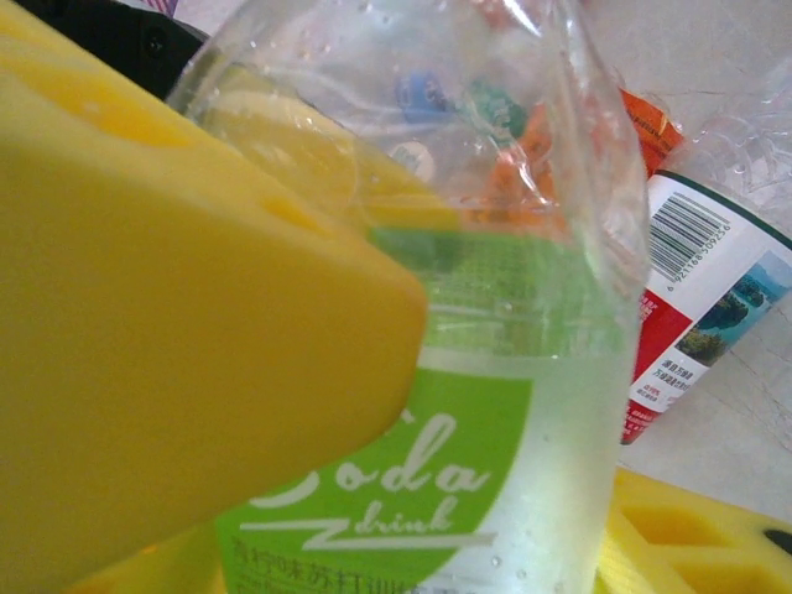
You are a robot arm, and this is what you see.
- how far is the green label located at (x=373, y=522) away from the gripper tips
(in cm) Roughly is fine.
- roughly 4 centimeters
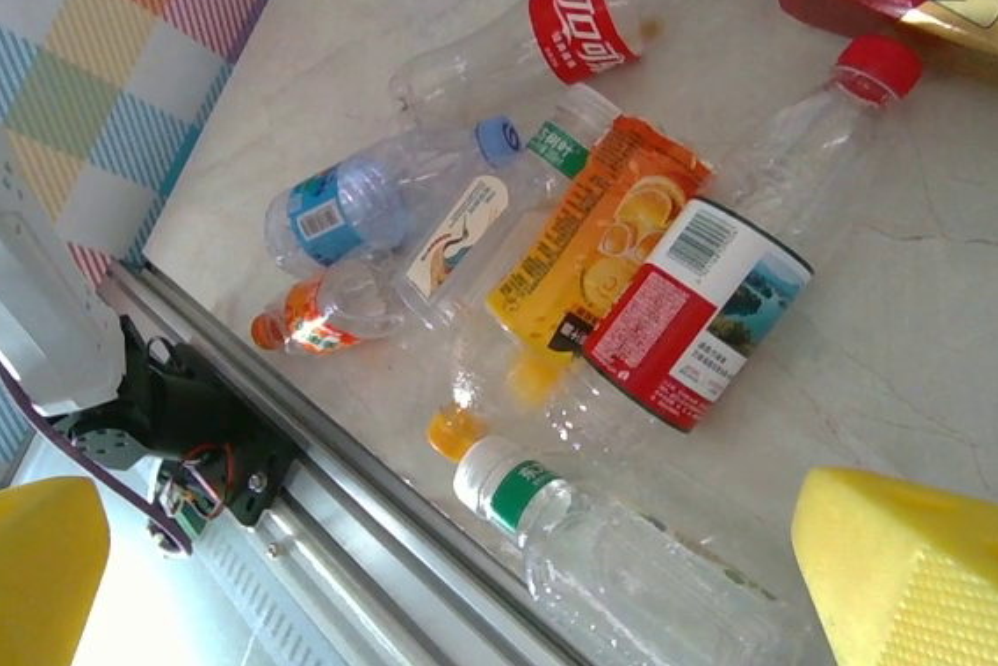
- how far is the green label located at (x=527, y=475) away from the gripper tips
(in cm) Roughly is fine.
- roughly 26 centimeters
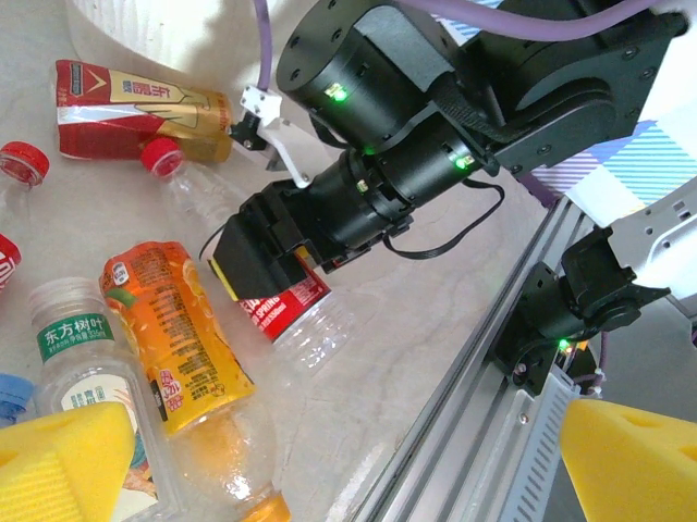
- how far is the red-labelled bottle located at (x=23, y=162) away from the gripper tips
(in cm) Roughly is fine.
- roughly 33 centimeters
